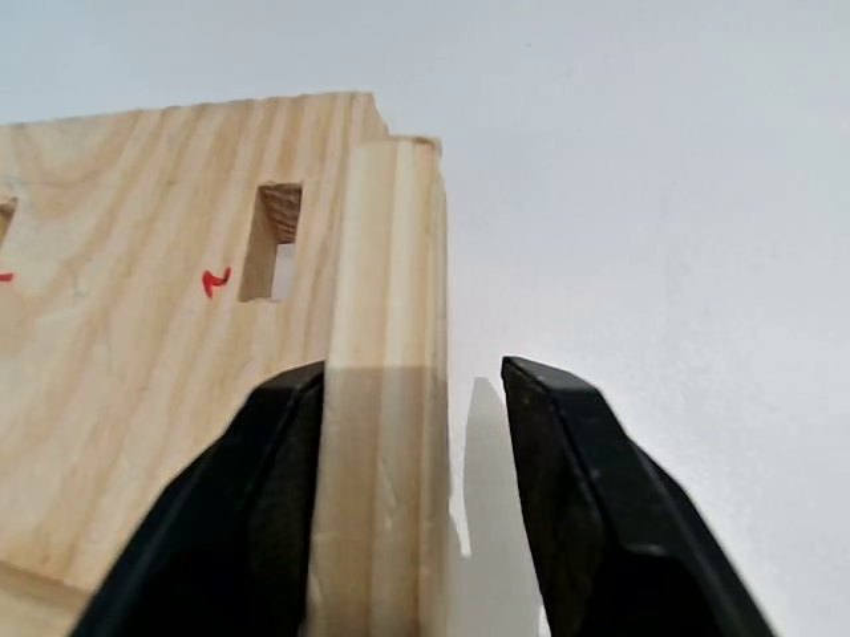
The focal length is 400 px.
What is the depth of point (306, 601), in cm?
6.8
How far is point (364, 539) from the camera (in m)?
0.069
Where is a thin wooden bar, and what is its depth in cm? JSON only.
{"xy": [387, 254], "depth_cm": 9.1}
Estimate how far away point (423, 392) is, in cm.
7.8
